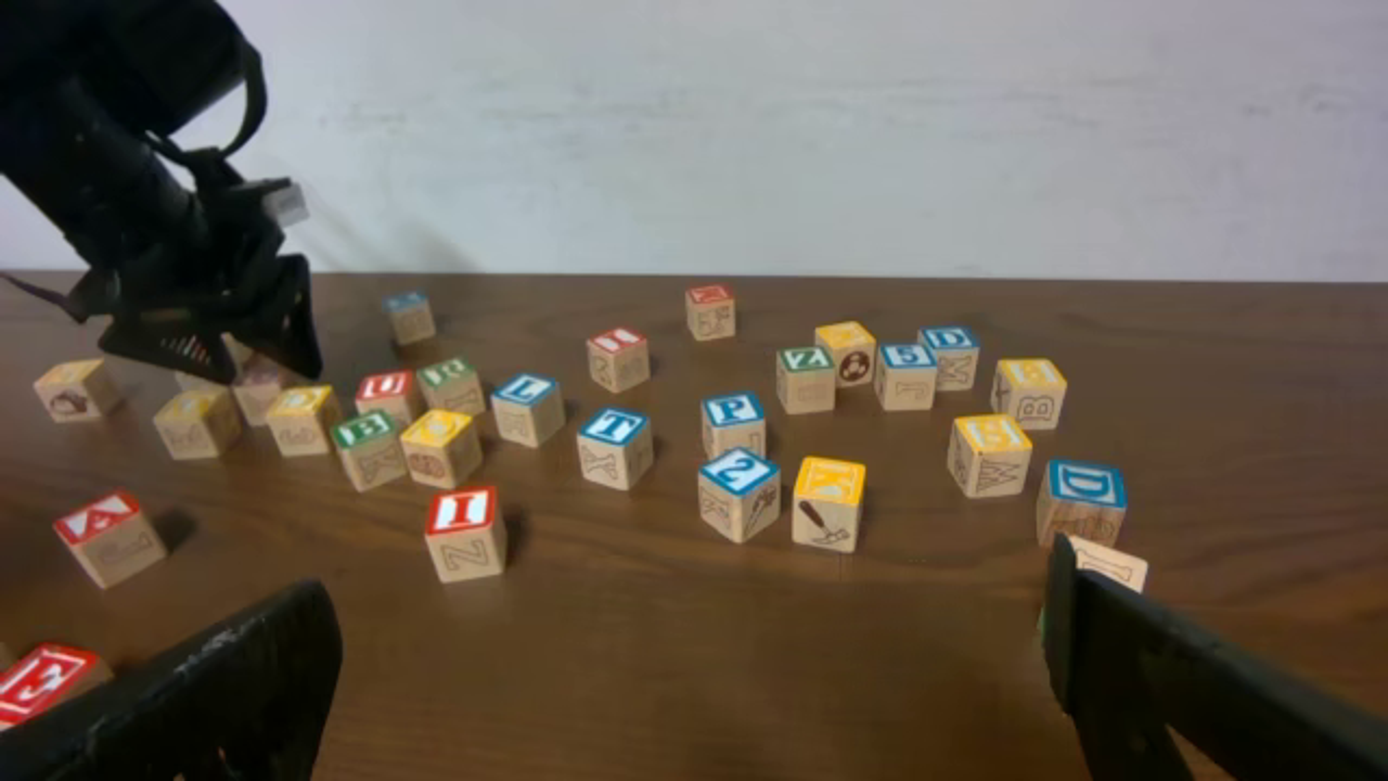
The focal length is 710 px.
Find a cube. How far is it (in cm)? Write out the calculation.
Pixel: (990, 445)
Endpoints: (990, 415), (990, 495)
Apparent size = 495 - 415 = 80 px
True size ≈ 4.1 cm
Depth = focal length · true size / apparent size = 710 · 4.1 / 80 = 36.4 cm
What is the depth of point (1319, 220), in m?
0.531
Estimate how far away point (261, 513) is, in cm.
38.0
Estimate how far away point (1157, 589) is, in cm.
31.1
